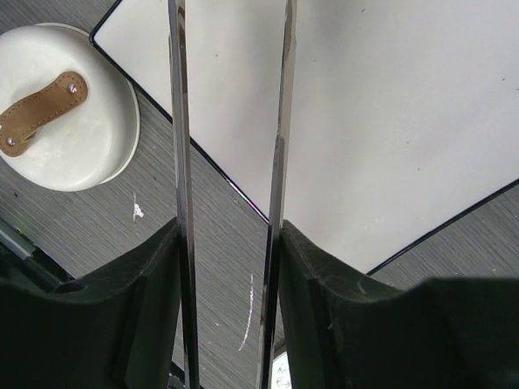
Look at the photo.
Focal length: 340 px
Is the lid at (79,149) within 4 centimetres of the gripper's line of approach?
No

